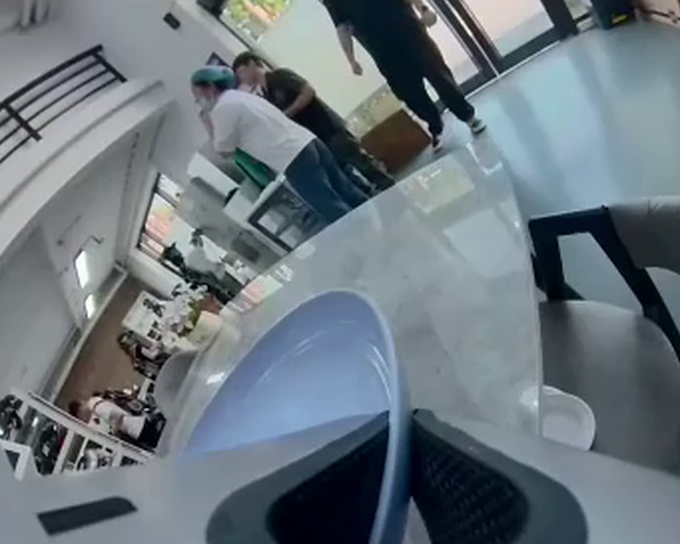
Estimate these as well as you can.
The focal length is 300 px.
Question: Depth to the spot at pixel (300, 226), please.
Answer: approx. 3360 millimetres

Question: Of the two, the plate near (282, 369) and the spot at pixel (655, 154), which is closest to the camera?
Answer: the plate near (282, 369)

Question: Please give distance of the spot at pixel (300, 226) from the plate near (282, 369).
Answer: approx. 3241 millimetres

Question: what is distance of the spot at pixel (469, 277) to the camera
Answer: approx. 265 millimetres

